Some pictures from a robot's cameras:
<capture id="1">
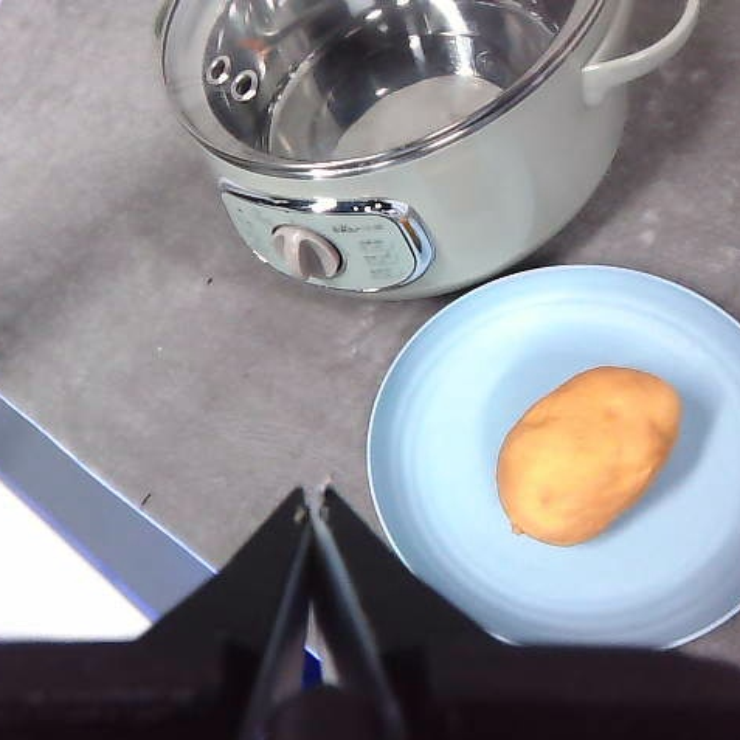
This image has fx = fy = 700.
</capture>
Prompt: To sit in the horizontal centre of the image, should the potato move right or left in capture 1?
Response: left

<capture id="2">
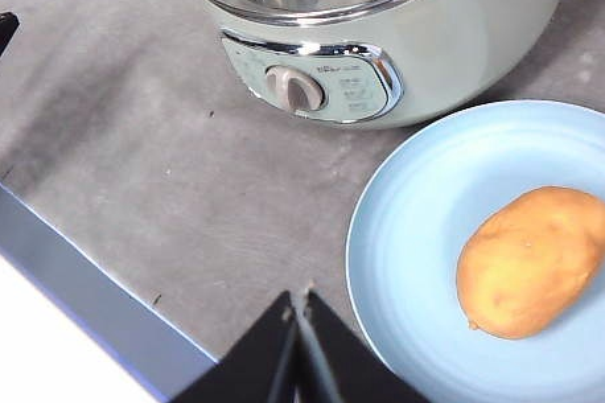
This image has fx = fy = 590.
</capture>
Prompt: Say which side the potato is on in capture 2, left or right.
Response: right

